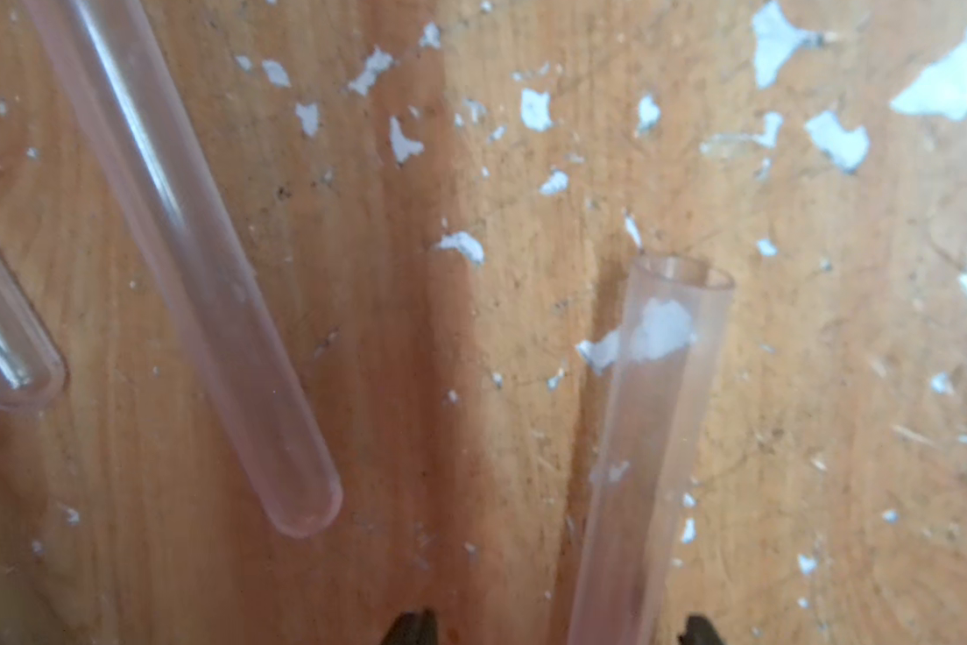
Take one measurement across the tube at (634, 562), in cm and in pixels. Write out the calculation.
Real size ≈ 1.6 cm
Edge pixels: (582, 550), (667, 570)
Size in the image = √((667 − 582)² + (570 − 550)²) = 87 px
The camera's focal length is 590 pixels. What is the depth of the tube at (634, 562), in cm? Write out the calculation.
Distance = focal length × real size / size in the image = 590 × 1.6 / 87 = 10.9 cm
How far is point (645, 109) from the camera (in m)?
0.087
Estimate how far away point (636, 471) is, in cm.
10.4
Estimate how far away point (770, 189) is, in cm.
8.6
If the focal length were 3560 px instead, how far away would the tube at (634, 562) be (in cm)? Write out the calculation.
Distance = focal length × real size / size in the image = 3560 × 1.6 / 87 = 65.5 cm
